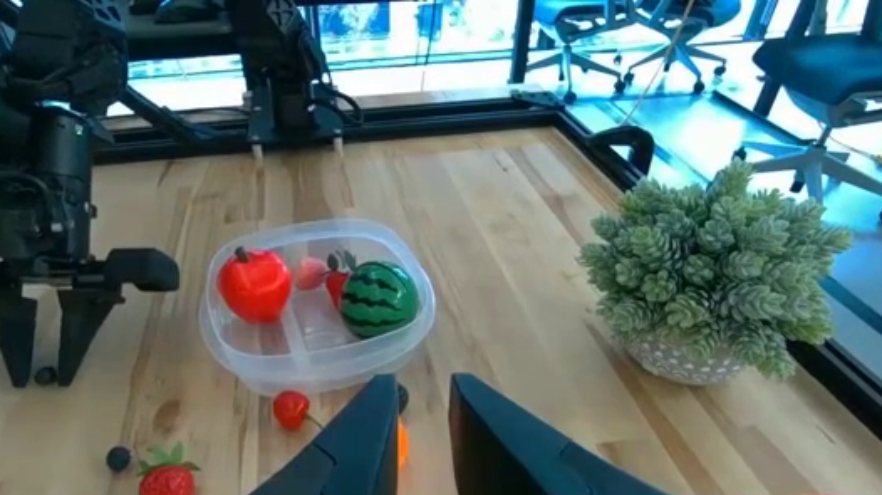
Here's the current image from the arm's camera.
Taking rightward in the camera view as positive, is the sideways position of the red ball seen at column 255, row 284 minus that of the gripper negative or positive?
Answer: negative
Suppose the striped green ball seen at column 379, row 297 is pushed on its left side, camera view. Does it slide toward the strawberry seen at column 166, row 487?
Answer: no
If the strawberry seen at column 166, row 487 were moved slightly leftward in the frame, would it get farther from the striped green ball seen at column 379, row 297 in the image?
Answer: yes
